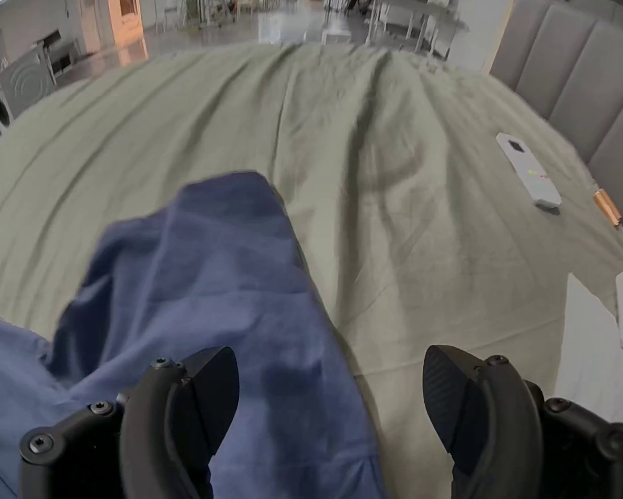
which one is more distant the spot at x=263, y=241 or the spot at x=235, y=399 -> The spot at x=263, y=241, it's more distant.
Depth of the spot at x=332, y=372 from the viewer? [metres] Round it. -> 0.13 m.
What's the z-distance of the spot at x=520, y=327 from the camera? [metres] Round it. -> It's 0.14 m away.
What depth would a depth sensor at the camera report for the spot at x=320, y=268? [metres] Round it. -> 0.17 m, roughly.
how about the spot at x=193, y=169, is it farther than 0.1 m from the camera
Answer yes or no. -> Yes
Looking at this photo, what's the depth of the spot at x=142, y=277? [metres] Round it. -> Approximately 0.16 m.
